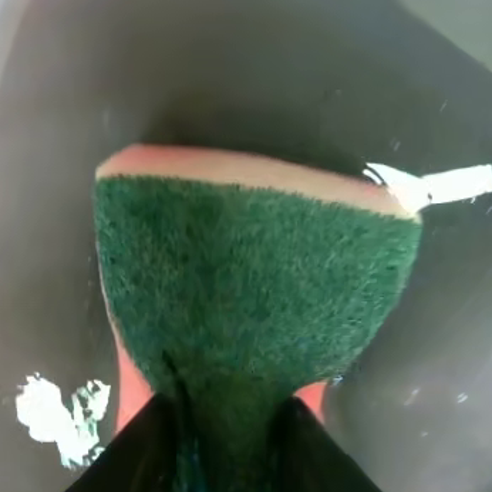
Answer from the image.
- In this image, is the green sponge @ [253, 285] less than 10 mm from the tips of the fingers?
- Nope.
